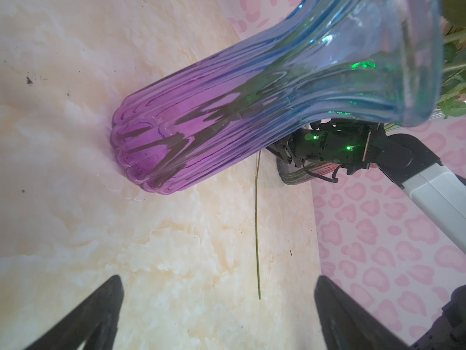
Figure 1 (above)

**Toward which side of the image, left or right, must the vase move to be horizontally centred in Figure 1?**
left

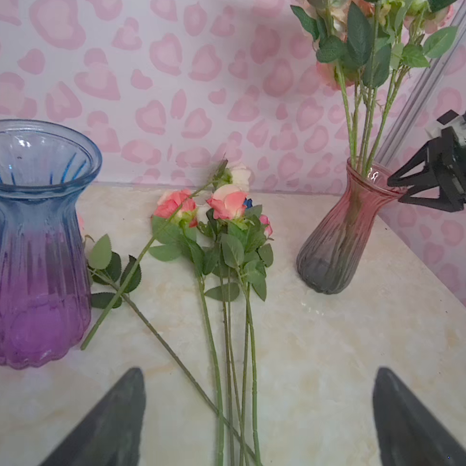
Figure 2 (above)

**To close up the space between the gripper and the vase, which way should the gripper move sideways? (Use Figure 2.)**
left

